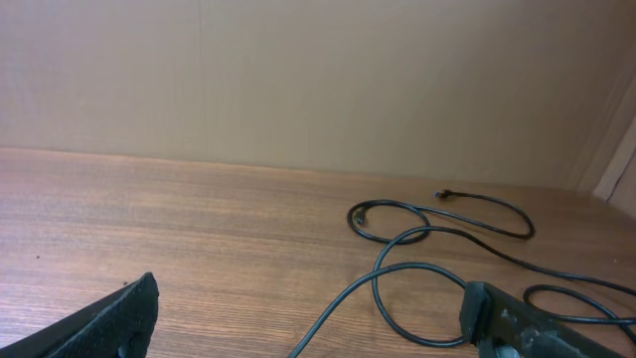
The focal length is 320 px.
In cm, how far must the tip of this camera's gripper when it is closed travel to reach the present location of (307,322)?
24.3

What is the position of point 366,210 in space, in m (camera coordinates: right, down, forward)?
(0.082, 0.051, 0.516)

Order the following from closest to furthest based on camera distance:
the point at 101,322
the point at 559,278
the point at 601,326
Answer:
the point at 101,322 → the point at 601,326 → the point at 559,278

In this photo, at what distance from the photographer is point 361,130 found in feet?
1.993

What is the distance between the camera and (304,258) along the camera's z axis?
0.400 meters

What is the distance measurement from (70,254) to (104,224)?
0.207 feet

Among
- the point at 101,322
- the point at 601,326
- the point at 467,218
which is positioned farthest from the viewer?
the point at 467,218

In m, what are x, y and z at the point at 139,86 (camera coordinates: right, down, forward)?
(-0.322, -0.170, 0.590)

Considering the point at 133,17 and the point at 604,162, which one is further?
the point at 604,162

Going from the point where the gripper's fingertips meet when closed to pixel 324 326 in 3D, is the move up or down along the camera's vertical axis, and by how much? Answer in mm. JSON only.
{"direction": "down", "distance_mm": 108}

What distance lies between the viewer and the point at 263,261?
1.281 ft

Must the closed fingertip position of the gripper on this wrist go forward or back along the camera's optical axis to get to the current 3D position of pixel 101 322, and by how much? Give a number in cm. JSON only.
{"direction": "back", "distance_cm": 2.5}

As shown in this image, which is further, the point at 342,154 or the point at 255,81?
the point at 342,154

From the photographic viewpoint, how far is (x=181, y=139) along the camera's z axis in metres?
0.631

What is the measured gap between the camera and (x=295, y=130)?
2.015ft

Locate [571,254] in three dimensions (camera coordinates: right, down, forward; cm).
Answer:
(35.8, 10.6, 44.4)

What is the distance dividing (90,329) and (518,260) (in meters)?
0.477

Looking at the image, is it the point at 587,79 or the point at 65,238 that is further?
the point at 587,79

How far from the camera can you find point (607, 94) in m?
0.558

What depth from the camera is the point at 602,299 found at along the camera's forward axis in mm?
368

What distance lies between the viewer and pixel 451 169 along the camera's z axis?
0.632 metres

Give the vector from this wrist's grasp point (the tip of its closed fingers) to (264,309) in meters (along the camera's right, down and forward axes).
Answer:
(-0.050, 0.098, 0.229)

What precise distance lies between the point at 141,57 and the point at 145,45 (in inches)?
0.91

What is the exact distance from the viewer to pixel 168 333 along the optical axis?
0.292 meters

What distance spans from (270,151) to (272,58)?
174 millimetres

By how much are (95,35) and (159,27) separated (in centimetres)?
11.6

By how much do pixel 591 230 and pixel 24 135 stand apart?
104.4cm
